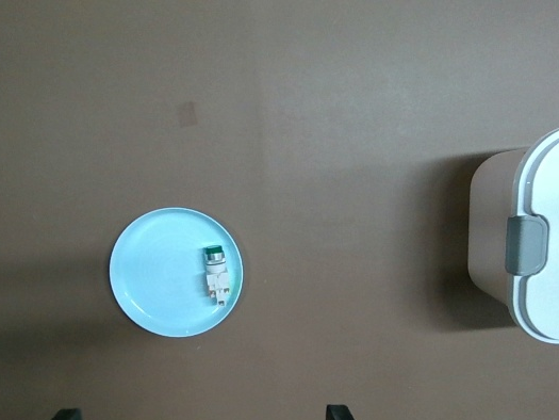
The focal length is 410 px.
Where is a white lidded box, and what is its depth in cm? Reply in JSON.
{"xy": [540, 192], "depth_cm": 42.7}
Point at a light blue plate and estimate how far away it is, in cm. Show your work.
Position in the image: (154, 277)
Edges: (109, 272), (243, 272)
Apparent size = 243 − 109 = 134 px
Physical size ≈ 18.7 cm
Distance = focal length × physical size ÷ apparent size = 410 × 18.7 ÷ 134 = 57.2 cm
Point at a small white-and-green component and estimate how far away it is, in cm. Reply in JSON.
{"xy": [215, 275], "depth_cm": 55.7}
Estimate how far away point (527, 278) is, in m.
0.445
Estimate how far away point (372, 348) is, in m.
0.618
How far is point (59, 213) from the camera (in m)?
0.569
